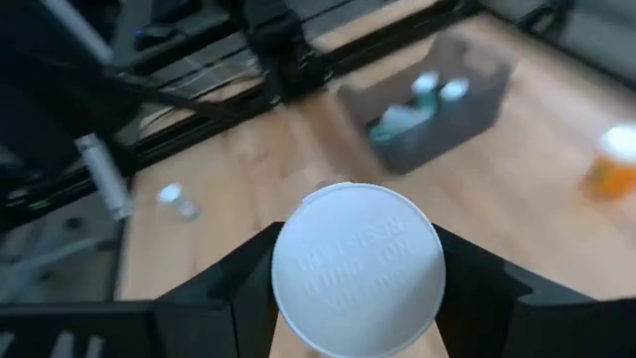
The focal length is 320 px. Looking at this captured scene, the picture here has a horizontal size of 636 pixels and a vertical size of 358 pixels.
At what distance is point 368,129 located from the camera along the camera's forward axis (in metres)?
0.494

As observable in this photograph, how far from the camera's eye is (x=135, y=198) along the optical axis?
1.842 feet

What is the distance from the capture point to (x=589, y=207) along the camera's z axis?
33.2 cm

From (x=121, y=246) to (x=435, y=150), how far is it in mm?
489

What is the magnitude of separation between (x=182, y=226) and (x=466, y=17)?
62.2 centimetres

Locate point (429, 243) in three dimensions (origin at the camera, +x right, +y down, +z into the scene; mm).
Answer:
(27, 17, 83)

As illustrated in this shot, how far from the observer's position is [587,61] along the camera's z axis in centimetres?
43.6

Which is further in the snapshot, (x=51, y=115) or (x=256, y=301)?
(x=51, y=115)

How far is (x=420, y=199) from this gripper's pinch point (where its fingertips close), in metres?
0.307

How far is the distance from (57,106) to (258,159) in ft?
1.028

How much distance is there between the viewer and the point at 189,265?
0.439m

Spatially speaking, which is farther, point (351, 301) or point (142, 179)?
point (142, 179)

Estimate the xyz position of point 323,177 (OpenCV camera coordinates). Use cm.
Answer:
(-0.3, -0.2, 46.6)

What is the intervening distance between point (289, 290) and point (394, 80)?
0.445 meters

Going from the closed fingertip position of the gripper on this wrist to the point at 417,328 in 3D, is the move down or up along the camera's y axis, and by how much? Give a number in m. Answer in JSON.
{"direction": "down", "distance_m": 0.019}

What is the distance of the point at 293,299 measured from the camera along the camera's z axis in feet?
0.263

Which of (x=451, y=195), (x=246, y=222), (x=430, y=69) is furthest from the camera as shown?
(x=430, y=69)

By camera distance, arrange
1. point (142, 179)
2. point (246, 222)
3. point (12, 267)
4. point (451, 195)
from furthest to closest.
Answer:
point (12, 267) > point (142, 179) > point (246, 222) > point (451, 195)

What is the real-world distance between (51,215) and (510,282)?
80.3 cm

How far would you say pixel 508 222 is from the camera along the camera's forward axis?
1.142 feet

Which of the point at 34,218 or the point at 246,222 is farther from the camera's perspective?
the point at 34,218

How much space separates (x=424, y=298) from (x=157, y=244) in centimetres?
49.0

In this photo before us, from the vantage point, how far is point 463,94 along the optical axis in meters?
0.399

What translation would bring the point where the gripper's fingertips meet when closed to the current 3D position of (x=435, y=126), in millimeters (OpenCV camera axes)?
(119, -79, 268)

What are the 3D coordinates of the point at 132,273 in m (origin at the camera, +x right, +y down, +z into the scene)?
(-0.277, 0.137, 0.458)

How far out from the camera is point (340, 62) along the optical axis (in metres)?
0.609

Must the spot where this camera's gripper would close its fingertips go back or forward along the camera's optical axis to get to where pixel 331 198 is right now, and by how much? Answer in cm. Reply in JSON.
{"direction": "back", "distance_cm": 2.4}
